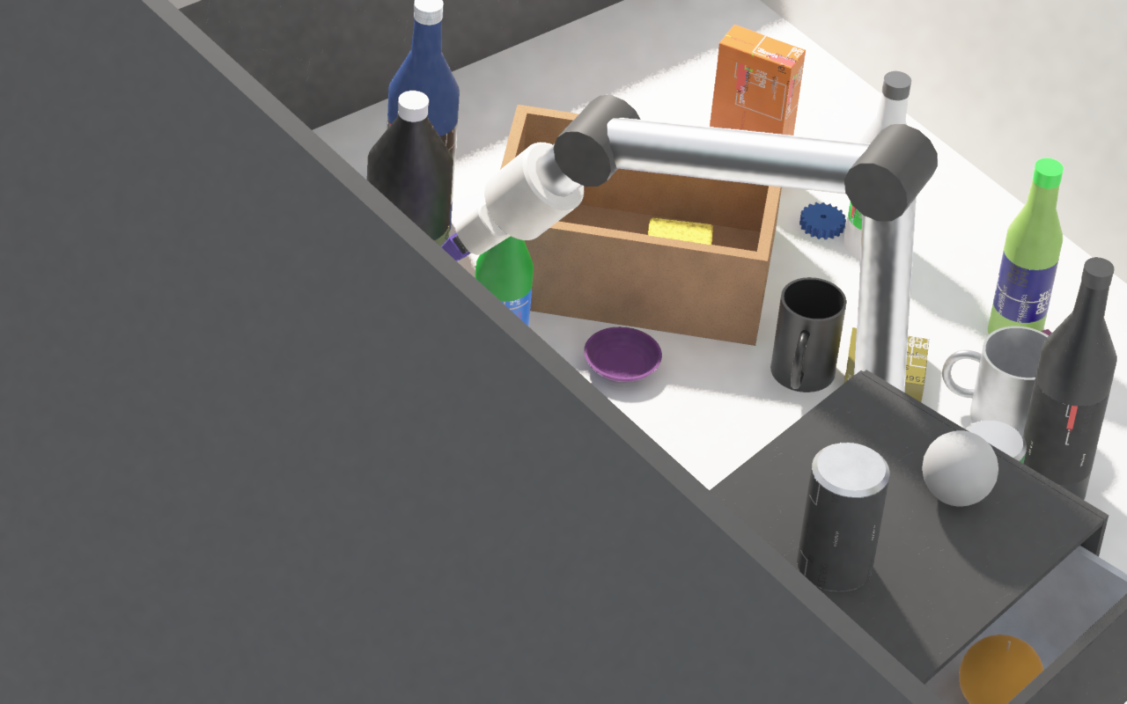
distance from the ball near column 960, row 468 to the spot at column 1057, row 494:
12 centimetres
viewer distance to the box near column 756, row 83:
387 centimetres
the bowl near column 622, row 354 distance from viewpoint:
373 centimetres
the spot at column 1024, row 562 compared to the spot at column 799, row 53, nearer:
the spot at column 1024, row 562
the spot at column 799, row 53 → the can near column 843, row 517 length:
102 centimetres
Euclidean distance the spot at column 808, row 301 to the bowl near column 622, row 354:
21 centimetres
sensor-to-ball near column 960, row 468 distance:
306 centimetres
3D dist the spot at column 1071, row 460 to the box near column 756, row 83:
60 centimetres
